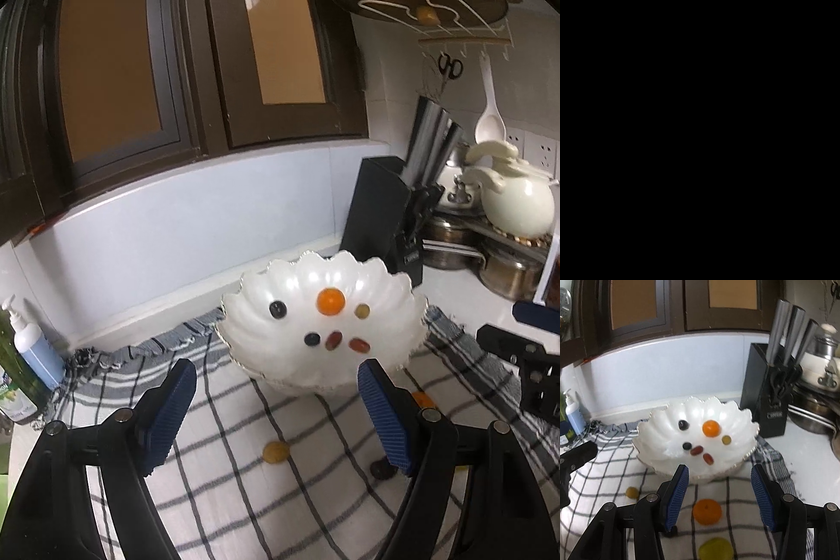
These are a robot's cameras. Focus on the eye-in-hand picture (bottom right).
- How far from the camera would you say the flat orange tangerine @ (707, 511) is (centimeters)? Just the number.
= 21.4
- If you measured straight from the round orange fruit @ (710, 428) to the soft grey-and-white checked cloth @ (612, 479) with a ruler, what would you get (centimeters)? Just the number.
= 28.1
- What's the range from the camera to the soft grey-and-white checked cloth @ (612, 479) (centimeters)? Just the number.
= 28.8
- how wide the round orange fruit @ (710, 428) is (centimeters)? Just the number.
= 4.6
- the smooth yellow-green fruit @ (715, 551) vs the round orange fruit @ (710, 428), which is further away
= round orange fruit
